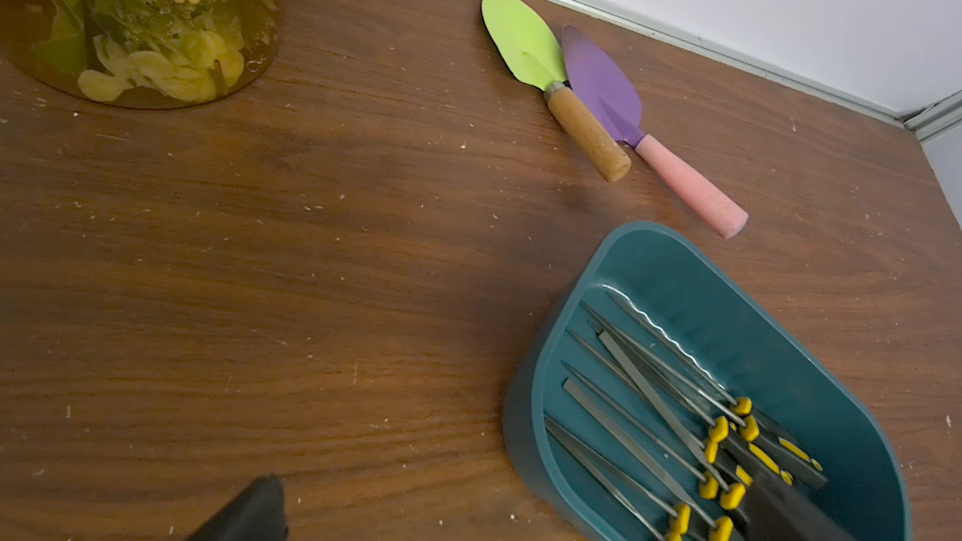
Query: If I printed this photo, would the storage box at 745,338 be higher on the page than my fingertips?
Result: yes
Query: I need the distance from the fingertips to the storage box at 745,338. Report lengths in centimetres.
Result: around 26.9 centimetres
